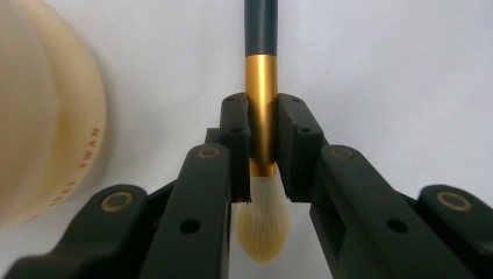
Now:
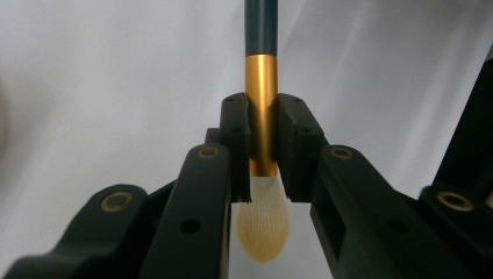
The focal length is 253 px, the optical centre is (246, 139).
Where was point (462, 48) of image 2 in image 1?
out of view
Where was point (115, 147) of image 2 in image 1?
hidden
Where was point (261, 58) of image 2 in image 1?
moved
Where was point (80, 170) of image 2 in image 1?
hidden
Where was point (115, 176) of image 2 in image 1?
hidden
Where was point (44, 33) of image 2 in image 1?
[178, 46]
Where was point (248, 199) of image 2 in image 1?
on the gripper
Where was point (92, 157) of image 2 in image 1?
hidden
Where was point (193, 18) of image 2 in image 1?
[361, 65]
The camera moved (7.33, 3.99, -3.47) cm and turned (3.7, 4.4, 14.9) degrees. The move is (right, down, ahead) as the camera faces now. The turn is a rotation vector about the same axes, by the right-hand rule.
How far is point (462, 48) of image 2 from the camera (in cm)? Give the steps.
In image 1: out of view, so can't triangulate
Estimated depth ~ 19.9 cm
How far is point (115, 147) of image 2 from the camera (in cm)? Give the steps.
In image 1: hidden, so can't triangulate
Estimated depth ~ 16.0 cm
